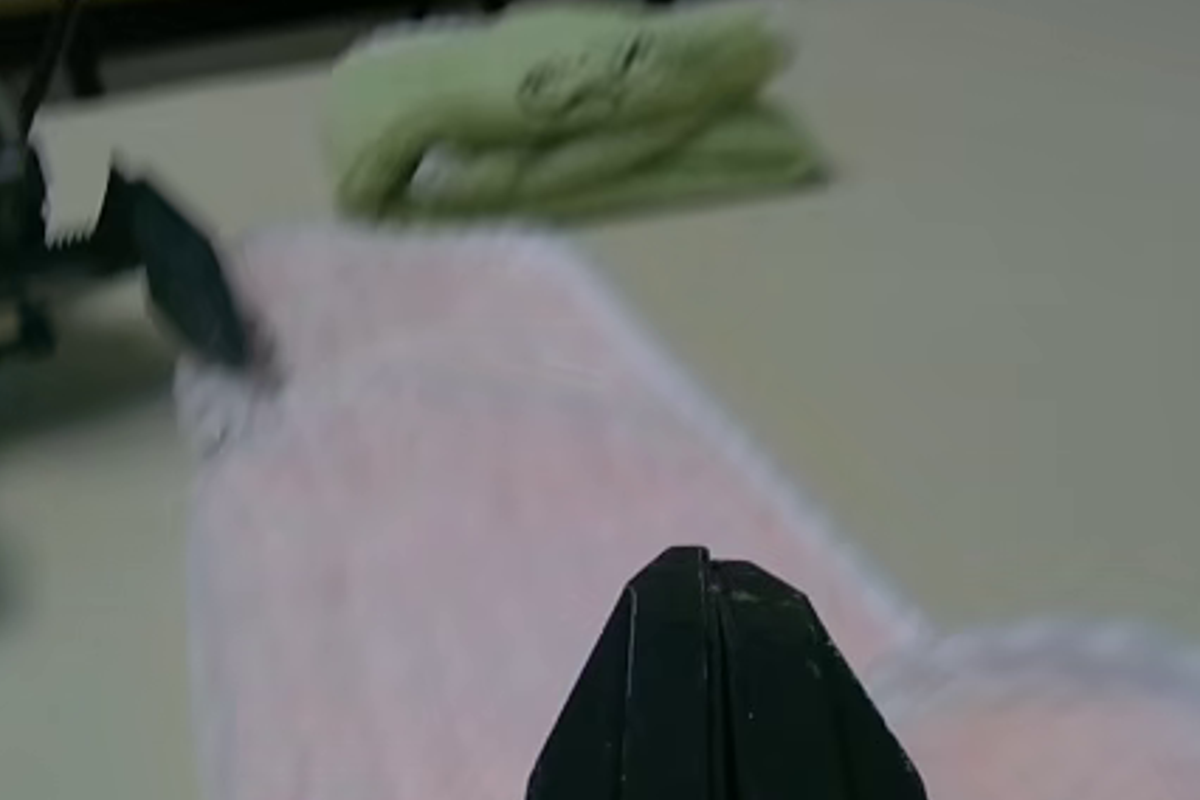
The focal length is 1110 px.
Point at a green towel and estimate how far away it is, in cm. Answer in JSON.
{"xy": [556, 111], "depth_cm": 37.7}
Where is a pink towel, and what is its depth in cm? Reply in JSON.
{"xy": [429, 511], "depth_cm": 23.4}
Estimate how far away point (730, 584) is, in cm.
11.3
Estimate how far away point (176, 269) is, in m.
0.272
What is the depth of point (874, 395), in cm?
28.2
